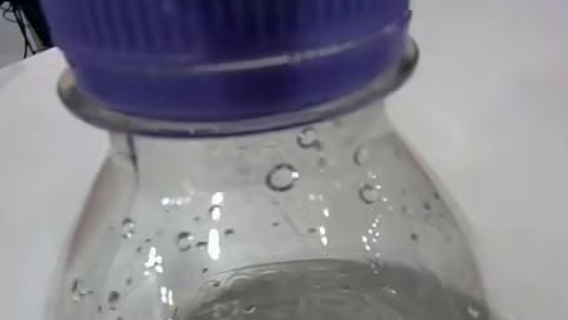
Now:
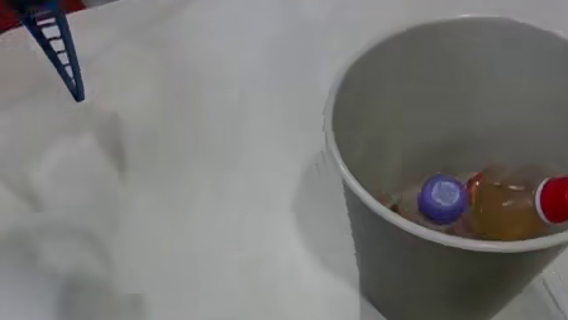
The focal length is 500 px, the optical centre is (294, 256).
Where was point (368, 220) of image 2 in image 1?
out of view
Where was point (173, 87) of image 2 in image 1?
out of view
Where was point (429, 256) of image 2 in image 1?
out of view
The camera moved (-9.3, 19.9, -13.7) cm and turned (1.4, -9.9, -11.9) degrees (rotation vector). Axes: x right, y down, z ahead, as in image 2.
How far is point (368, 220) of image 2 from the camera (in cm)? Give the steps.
Same point in image 1: out of view, so can't triangulate
Depth by eye ~ 33.4 cm
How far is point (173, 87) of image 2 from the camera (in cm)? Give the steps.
Same point in image 1: out of view, so can't triangulate
Depth by eye ~ 67.8 cm
